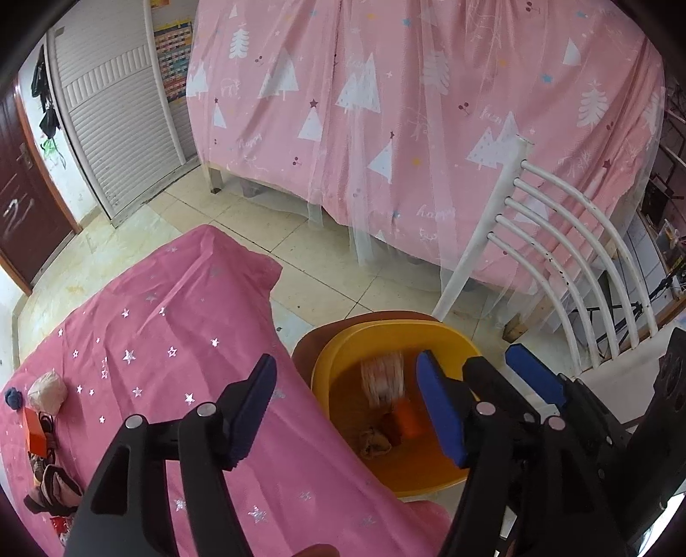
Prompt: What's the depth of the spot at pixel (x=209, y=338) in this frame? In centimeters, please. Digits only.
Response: 19.4

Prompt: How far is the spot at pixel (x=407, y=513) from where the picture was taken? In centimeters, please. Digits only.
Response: 13.0

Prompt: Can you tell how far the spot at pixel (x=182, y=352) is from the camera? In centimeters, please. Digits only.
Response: 18.5

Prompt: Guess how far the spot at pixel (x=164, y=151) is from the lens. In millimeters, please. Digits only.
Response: 1459

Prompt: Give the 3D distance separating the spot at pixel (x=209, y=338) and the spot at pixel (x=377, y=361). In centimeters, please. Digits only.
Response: 27.8

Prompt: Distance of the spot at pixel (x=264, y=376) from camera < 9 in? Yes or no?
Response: Yes.

